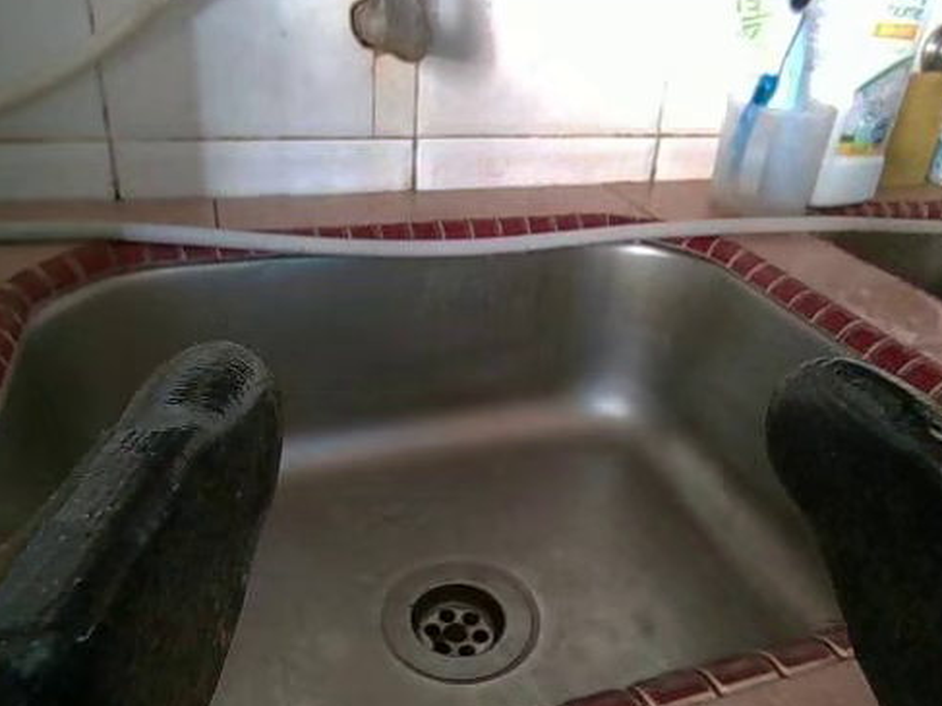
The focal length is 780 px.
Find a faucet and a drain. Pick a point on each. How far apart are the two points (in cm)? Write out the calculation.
Faucet: at (387, 16), depth ≈ 41.8 cm
Drain: at (457, 619), depth ≈ 42.2 cm
Difference in the image plane ≈ 33.1 cm
Depth difference = 42.2 − 41.8 = 0.4 cm
Distance = √(difference in the image plane² + depth difference²) = √(33.1² + 0.4²) = 33.1 cm
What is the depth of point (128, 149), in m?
0.467
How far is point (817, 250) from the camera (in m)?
0.497
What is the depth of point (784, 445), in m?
0.100
